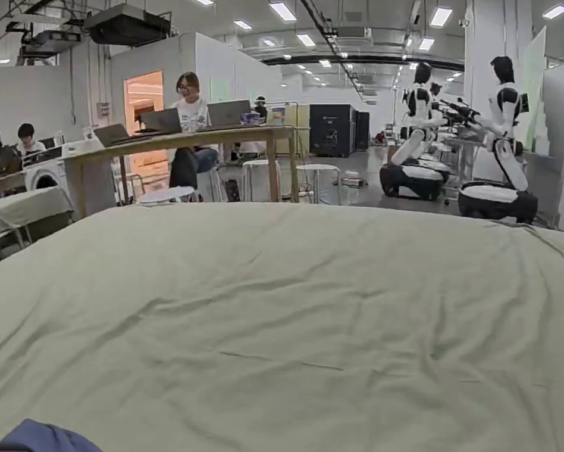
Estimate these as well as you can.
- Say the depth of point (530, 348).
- 34cm.
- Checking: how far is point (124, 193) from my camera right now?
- 298cm.
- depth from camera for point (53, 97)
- 616cm.
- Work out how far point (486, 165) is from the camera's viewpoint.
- 332cm.
